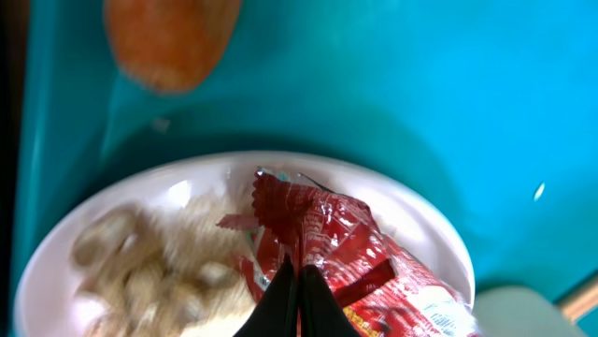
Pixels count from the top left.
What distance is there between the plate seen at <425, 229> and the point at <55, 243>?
About 0.139 meters
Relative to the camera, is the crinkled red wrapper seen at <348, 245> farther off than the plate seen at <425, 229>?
No
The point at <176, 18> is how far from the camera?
About 0.067 meters
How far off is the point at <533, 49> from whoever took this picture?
About 0.102 meters
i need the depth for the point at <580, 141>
About 0.122 meters
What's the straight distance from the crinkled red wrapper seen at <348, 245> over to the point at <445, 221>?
About 0.059 meters
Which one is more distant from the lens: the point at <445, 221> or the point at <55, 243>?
The point at <445, 221>
